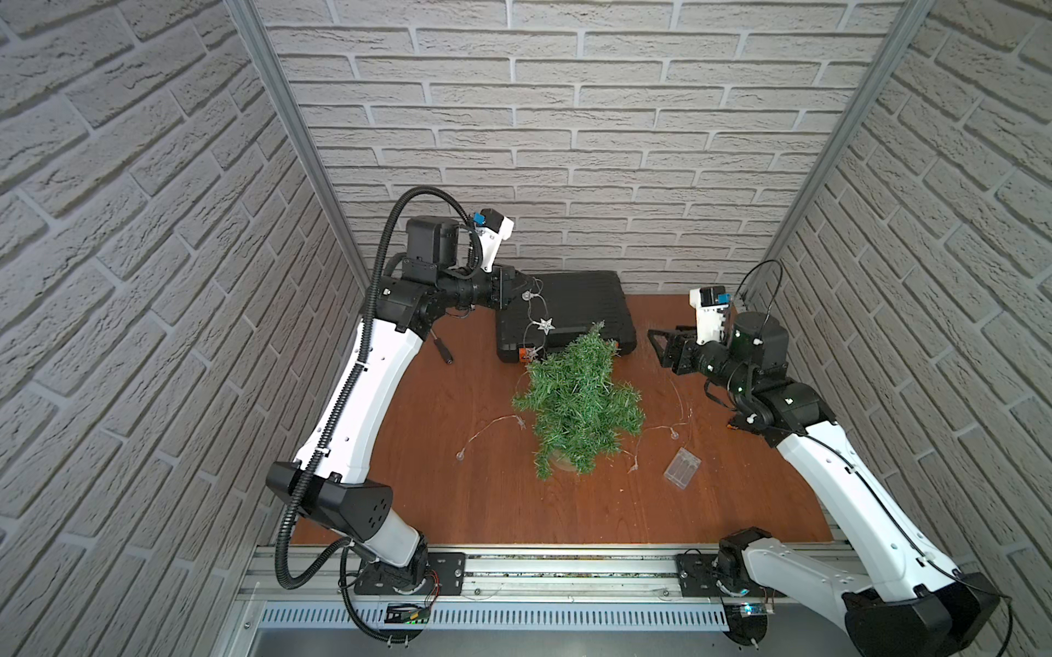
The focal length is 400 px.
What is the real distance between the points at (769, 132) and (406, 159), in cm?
83.3
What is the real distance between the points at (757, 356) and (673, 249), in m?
0.686
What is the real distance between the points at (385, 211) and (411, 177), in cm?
13.3
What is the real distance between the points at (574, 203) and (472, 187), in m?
0.264
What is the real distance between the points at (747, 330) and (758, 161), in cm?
63.1
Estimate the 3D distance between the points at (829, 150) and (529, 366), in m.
0.838
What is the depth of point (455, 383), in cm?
102.9
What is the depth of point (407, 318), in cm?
46.0
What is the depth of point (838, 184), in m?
0.904
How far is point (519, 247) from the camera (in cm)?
115.0
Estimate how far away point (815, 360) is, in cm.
97.3
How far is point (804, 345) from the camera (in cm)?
101.1
